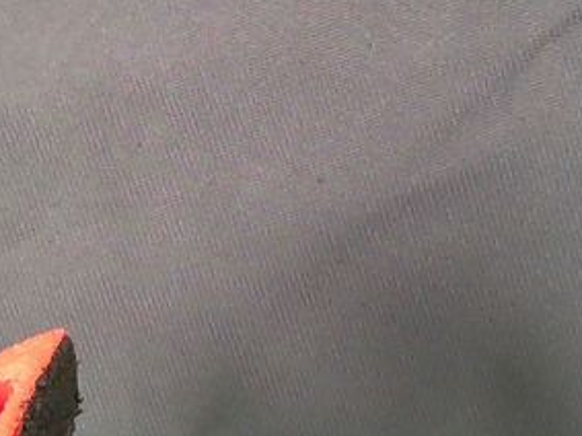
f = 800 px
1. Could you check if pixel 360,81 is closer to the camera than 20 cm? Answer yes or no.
Yes
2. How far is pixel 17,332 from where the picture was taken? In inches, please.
Approximately 6.7 in
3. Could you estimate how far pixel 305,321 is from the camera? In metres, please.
Approximately 0.168 m
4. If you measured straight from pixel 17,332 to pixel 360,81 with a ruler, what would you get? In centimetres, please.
Approximately 9.0 cm
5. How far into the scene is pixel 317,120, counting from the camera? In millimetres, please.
Approximately 163 mm
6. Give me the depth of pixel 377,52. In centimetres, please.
Approximately 16.0 cm
